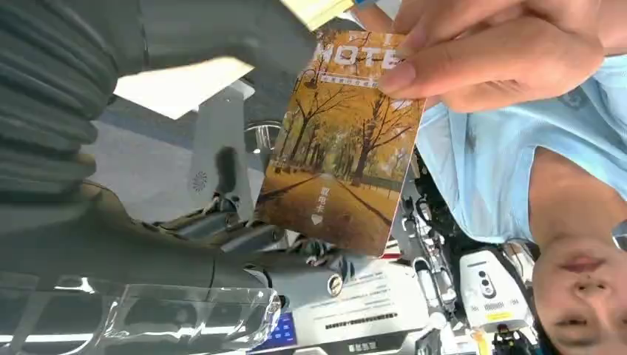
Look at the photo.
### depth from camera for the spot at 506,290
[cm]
147.4 cm

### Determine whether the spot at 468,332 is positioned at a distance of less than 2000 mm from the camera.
yep

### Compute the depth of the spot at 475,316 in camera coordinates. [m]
1.519 m

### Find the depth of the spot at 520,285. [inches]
57.7 in

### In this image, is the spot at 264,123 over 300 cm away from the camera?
nope

